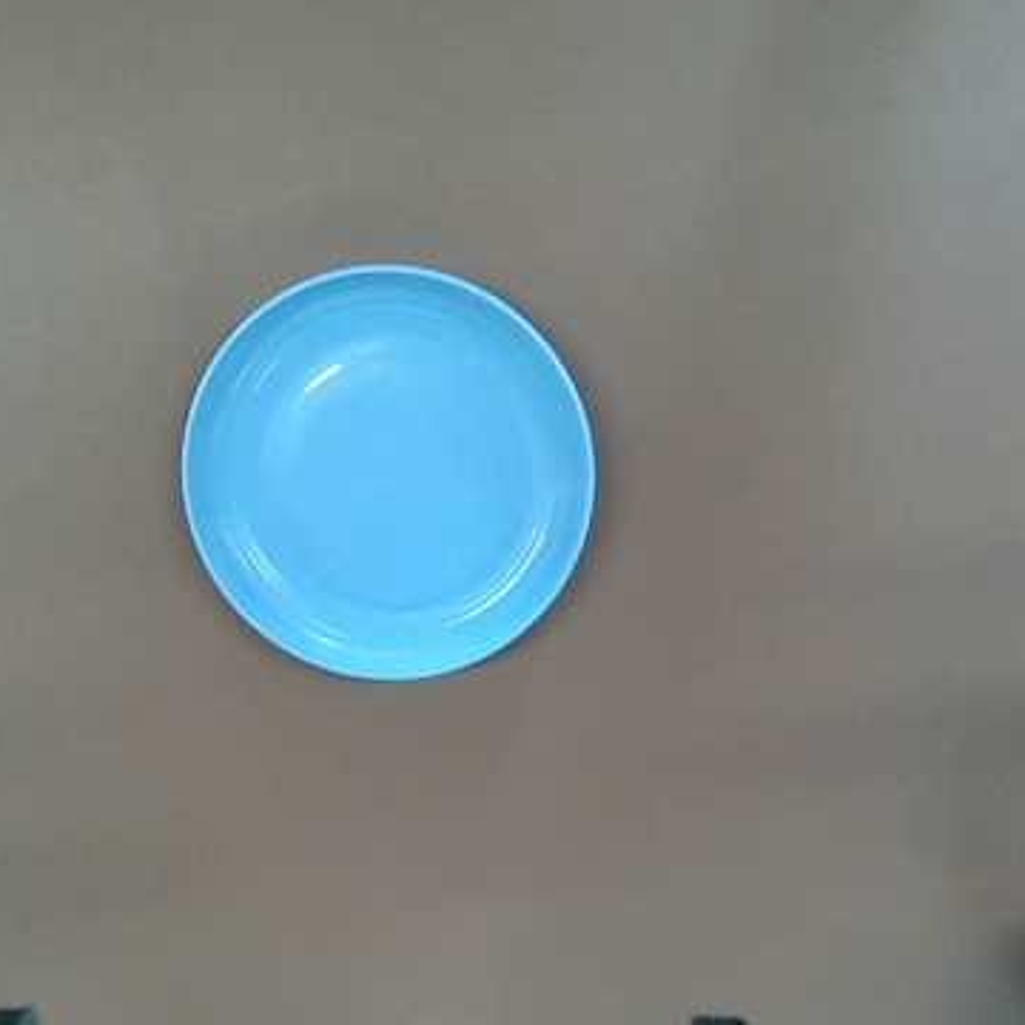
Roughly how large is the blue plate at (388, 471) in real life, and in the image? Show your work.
Physical size: about 20.1 cm
Edges: (388, 266), (388, 679)
Size in the image = 679 - 266 = 413 px
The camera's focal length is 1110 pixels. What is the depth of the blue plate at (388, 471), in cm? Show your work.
Distance from the camera = focal length * physical size / size in the image = 1110 * 20.1 / 413 = 54.0 cm
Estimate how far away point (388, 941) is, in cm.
62.2
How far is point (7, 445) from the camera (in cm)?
55.9
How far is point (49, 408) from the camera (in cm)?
55.4
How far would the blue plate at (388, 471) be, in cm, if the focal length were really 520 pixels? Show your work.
Distance from the camera = focal length * physical size / size in the image = 520 * 20.1 / 413 = 25.3 cm
